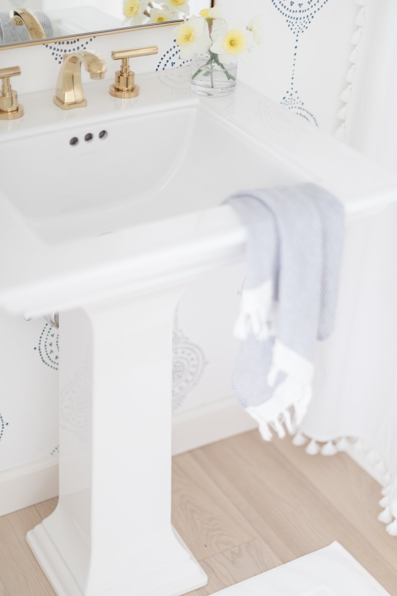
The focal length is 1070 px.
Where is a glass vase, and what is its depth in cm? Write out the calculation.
Pixel: (213, 75)
Endpoints: (192, 68), (236, 83)
Apparent size = √((236 - 192)² + (83 - 68)²) = 46 px
Physical size ≈ 8.5 cm
Distance = focal length · physical size / apparent size = 1070 · 8.5 / 46 = 197.7 cm
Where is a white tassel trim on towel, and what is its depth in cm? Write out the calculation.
Pixel: (256, 313)
Endpoints: (244, 339), (265, 281)
Apparent size = √((265 - 244)² + (339 - 281)²) = 62 px
Physical size ≈ 9.4 cm
Distance = focal length · physical size / apparent size = 1070 · 9.4 / 62 = 162.2 cm
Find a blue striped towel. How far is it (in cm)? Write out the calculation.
Pixel: (285, 298)
Endpoints: (269, 439), (299, 185)
Apparent size = √((299 - 269)² + (439 - 185)²) = 256 px
Physical size ≈ 39.3 cm
Distance = focal length · physical size / apparent size = 1070 · 39.3 / 256 = 164.3 cm
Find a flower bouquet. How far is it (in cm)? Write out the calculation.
Pixel: (215, 50)
Endpoints: (202, 94), (220, 7)
Apparent size = √((220 - 202)² + (94 - 7)²) = 89 px
Physical size ≈ 15.5 cm
Distance = focal length · physical size / apparent size = 1070 · 15.5 / 89 = 186.3 cm
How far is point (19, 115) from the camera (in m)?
1.826
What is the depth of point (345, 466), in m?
2.502
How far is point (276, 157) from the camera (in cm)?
177.5
